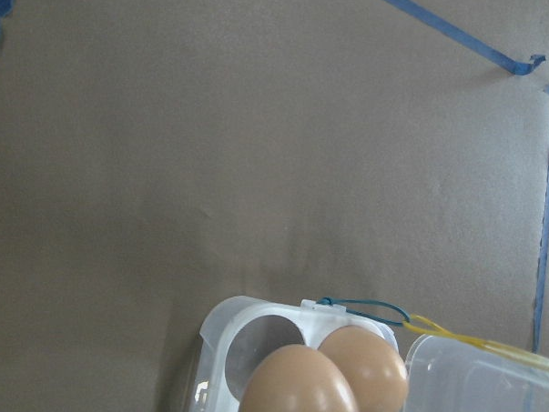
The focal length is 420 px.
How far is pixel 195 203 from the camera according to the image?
8.43 inches

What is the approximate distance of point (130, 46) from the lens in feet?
0.663

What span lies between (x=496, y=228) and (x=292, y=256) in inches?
7.04

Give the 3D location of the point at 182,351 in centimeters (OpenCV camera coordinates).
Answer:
(-4.5, 7.2, 20.8)

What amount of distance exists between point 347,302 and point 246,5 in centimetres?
17.9

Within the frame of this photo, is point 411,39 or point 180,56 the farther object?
point 411,39

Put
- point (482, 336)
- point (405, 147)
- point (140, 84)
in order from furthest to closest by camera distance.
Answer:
point (482, 336), point (405, 147), point (140, 84)

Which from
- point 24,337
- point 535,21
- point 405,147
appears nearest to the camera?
point 24,337

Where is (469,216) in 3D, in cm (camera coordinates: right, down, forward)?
(14.1, 0.7, 30.9)

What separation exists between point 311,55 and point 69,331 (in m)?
0.194

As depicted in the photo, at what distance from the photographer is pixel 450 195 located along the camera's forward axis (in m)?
0.301

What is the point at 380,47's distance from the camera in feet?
0.903

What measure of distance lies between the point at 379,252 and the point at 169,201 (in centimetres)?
13.6

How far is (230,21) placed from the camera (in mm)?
227

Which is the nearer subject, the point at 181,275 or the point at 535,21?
the point at 181,275

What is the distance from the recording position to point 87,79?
0.193m

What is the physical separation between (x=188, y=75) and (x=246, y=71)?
33 millimetres

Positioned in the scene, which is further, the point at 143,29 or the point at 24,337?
the point at 143,29

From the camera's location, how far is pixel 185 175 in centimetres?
21.2

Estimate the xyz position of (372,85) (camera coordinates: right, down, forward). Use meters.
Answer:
(0.062, -0.077, 0.271)

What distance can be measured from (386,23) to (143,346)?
24.3cm

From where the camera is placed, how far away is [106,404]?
0.191 meters

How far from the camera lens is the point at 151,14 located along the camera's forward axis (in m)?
0.207
